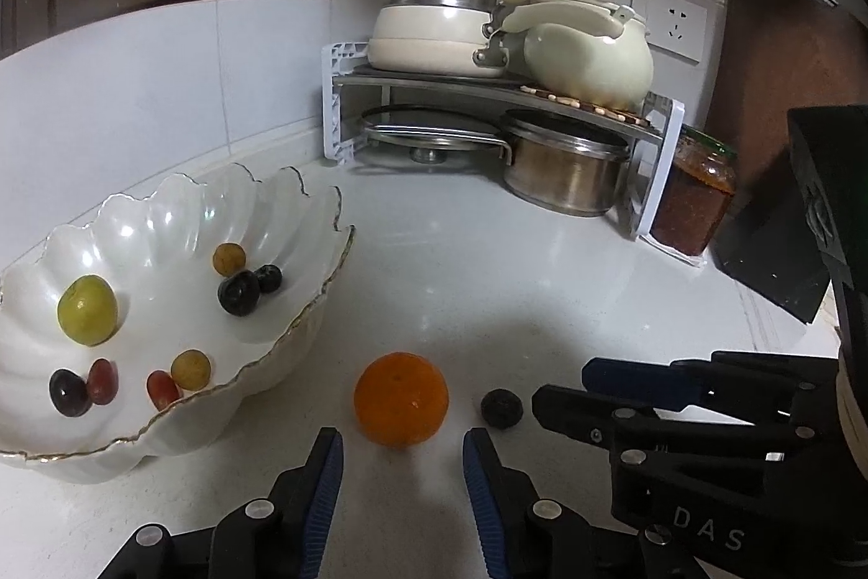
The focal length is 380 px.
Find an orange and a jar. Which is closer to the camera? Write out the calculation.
Orange: pixel (401, 398), depth ~ 17.1 cm
Jar: pixel (693, 198), depth ~ 30.6 cm
Comparison: 17.1 < 30.6
Closer to the camera: orange
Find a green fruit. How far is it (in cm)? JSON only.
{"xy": [87, 310], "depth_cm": 18.9}
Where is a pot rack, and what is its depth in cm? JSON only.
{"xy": [501, 86], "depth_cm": 33.7}
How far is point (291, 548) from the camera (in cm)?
6.8
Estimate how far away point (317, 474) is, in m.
0.09
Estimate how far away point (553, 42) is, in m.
0.29
